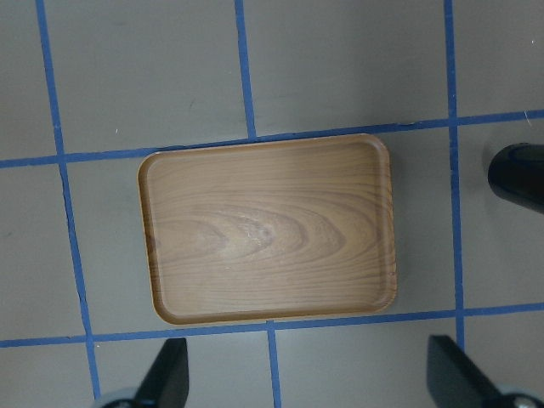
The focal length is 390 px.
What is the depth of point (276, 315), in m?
0.51
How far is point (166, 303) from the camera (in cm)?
51.5
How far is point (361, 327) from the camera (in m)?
0.51
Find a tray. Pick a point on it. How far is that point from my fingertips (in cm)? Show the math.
Where the fingertips would meet: at (304, 346), depth ~ 16.0 cm
Tray: at (268, 230), depth ~ 49.8 cm
Forward = object depth - fingertip depth = 49.8 - 16.0 = 33.8 cm
Right of the fingertips ~ -2.0 cm
Down from the fingertips ~ -2.6 cm
Total distance = sqrt(forward**2 + right**2 + down**2) = sqrt(33.8**2 + (-2.0)**2 + (-2.6)**2) = 34.0 cm
